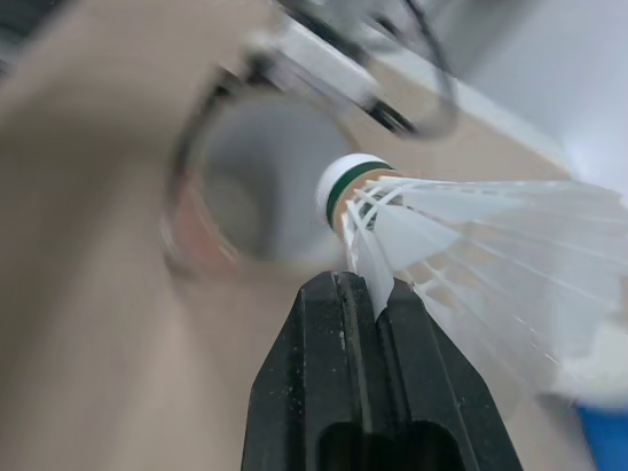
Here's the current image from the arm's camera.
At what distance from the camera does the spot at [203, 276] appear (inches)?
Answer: About 10.8in.
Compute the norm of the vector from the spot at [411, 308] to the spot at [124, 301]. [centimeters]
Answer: About 20.7cm.
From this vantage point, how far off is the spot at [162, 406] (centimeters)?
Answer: About 21.8cm.
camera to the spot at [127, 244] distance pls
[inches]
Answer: About 10.3in.
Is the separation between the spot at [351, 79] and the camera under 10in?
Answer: Yes.
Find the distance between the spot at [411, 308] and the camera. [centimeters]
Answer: About 7.3cm.
